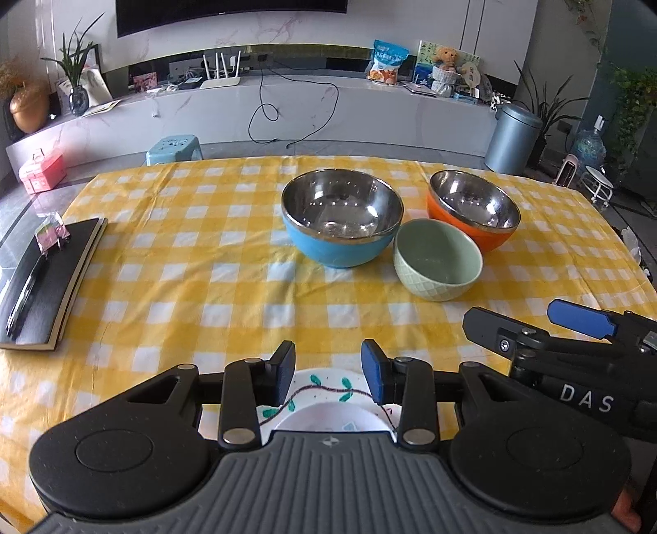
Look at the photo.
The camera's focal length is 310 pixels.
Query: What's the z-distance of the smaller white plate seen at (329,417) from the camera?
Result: 20.8 cm
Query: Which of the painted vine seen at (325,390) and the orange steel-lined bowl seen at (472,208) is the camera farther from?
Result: the orange steel-lined bowl
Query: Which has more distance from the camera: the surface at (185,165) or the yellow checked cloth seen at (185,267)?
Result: the surface at (185,165)
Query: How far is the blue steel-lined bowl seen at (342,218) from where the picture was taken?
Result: 33.6 cm
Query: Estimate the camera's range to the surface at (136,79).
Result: 122.8 cm
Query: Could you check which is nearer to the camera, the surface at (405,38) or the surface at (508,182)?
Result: the surface at (508,182)
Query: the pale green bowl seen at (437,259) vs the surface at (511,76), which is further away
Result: the surface at (511,76)
